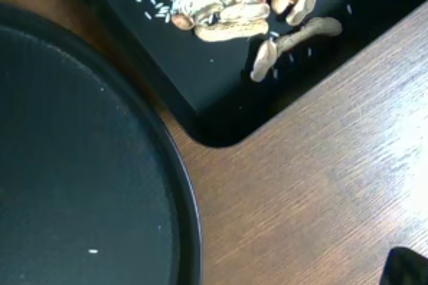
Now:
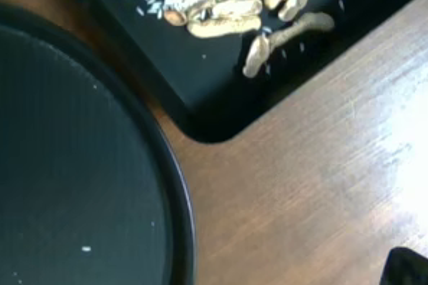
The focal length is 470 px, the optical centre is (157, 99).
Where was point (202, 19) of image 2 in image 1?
[209, 23]
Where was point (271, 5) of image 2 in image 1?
[279, 9]
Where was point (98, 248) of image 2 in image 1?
[105, 250]
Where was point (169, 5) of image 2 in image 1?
[176, 9]
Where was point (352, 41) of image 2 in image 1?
[360, 46]
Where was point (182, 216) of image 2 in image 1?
[188, 220]
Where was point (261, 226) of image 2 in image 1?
[268, 230]
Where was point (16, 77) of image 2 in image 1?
[24, 80]
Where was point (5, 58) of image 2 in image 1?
[13, 61]
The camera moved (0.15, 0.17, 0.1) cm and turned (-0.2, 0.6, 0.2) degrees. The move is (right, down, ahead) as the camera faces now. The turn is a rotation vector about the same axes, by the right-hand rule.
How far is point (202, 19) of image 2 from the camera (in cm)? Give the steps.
Same point in image 1: (209, 23)
Lens distortion: small
With the camera's turn undone = (209, 23) rotated by (0.2, -0.6, -0.2) degrees = (204, 21)
Disparity in x = 204 − 202 = 2 px, too small to triangulate
Estimated depth ≈ 31.7 cm
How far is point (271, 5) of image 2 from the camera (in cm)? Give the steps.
Same point in image 1: (279, 9)
Lens distortion: small
With the camera's turn undone = (279, 9) rotated by (0.2, -0.6, -0.2) degrees = (274, 7)
Disparity in x = 274 − 271 = 3 px, too small to triangulate
Estimated depth ≈ 31.0 cm
